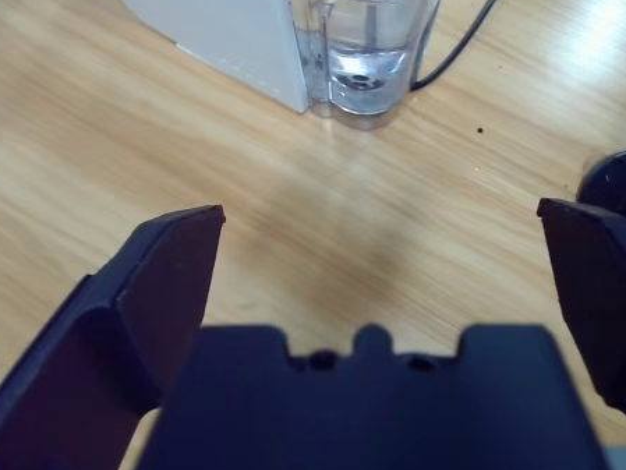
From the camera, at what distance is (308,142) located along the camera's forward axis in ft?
1.11

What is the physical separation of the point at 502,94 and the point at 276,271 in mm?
239

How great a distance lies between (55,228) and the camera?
337mm

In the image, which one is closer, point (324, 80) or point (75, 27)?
point (324, 80)

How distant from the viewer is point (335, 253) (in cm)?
31.5

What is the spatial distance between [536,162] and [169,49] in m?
0.32

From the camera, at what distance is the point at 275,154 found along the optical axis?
1.107ft

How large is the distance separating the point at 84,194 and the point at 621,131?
17.16 inches

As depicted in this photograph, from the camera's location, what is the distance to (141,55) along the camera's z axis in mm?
367

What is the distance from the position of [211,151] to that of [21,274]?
0.16 metres

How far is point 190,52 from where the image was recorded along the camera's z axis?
1.194ft

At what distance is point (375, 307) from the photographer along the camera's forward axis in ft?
1.00

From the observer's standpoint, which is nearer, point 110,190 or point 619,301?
point 619,301

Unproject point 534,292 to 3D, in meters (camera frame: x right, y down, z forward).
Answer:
(0.167, 0.044, 0.295)

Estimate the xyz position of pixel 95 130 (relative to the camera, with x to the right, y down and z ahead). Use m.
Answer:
(-0.171, -0.083, 0.354)

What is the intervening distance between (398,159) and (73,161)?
0.832 feet

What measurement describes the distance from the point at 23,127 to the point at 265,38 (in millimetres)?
223

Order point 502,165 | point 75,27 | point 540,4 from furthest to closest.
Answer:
1. point 75,27
2. point 540,4
3. point 502,165

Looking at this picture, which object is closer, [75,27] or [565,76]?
[565,76]

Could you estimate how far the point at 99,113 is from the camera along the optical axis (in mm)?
357

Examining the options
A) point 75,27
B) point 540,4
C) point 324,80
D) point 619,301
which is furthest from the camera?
point 75,27

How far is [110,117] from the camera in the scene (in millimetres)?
355

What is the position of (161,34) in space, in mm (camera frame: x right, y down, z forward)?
(-128, -171, 370)
